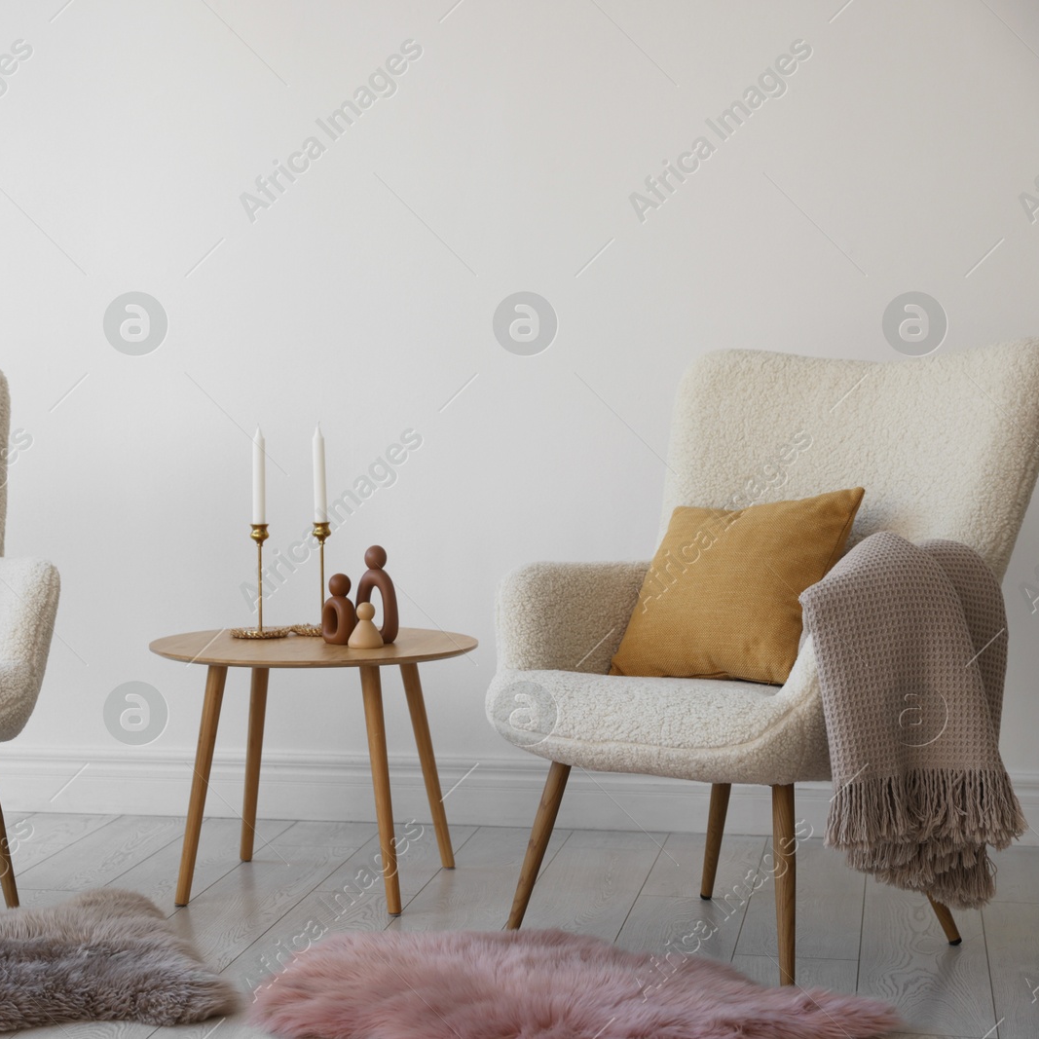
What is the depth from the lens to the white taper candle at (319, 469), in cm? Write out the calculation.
Edge pixels: (316, 426), (321, 522)
True size across the view ≈ 17.1 cm
Size in pixels = √((321 − 316)² + (522 − 426)²) = 96 px
Focal length ≈ 1300 px
Distance = focal length × true size ÷ size in pixels = 1300 × 17.1 ÷ 96 = 231.6 cm
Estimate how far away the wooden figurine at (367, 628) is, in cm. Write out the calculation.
Edge pixels: (365, 602), (365, 649)
True size across the view ≈ 7.9 cm
Size in pixels = 649 − 602 = 47 px
Distance = focal length × true size ÷ size in pixels = 1300 × 7.9 ÷ 47 = 218.5 cm
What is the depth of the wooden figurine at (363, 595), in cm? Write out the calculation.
Edge pixels: (371, 545), (387, 643)
True size across the view ≈ 17.2 cm
Size in pixels = √((387 − 371)² + (643 − 545)²) = 99 px
Distance = focal length × true size ÷ size in pixels = 1300 × 17.2 ÷ 99 = 225.9 cm
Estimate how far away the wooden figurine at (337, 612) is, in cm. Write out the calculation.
Edge pixels: (340, 572), (340, 644)
True size across the view ≈ 12.2 cm
Size in pixels = 644 − 572 = 72 px
Distance = focal length × true size ÷ size in pixels = 1300 × 12.2 ÷ 72 = 220.3 cm
